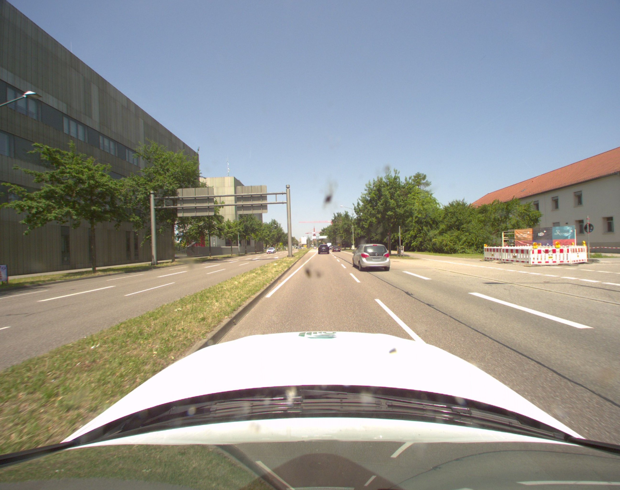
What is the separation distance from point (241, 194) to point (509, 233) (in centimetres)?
2793

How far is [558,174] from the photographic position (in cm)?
3569

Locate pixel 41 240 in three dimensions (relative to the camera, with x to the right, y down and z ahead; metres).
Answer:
(-23.90, -0.26, 20.35)

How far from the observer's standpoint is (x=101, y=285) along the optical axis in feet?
38.6

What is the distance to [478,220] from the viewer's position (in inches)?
1189

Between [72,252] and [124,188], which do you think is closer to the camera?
[124,188]

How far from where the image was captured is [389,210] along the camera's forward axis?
995 inches

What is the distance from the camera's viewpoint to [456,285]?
847cm

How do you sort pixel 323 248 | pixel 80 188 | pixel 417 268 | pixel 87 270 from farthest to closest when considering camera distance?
pixel 323 248 → pixel 87 270 → pixel 80 188 → pixel 417 268

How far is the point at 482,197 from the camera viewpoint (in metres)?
56.6

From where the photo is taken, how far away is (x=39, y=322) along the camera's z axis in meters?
5.17

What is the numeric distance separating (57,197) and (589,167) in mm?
56839

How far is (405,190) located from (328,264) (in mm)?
14182

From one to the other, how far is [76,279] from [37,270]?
956cm

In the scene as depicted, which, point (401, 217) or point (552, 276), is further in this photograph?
point (401, 217)

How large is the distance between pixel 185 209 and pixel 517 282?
2761 centimetres

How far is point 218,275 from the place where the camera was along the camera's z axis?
13.0 meters

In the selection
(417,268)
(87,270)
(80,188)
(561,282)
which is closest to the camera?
(561,282)

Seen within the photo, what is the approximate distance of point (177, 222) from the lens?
2853 centimetres

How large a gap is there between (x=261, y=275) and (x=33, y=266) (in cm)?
2336

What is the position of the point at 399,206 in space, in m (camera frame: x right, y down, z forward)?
(9.68, -4.19, 26.46)

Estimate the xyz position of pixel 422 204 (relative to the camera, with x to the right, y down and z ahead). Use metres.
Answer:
(17.74, -6.27, 38.17)

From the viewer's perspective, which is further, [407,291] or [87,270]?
[87,270]
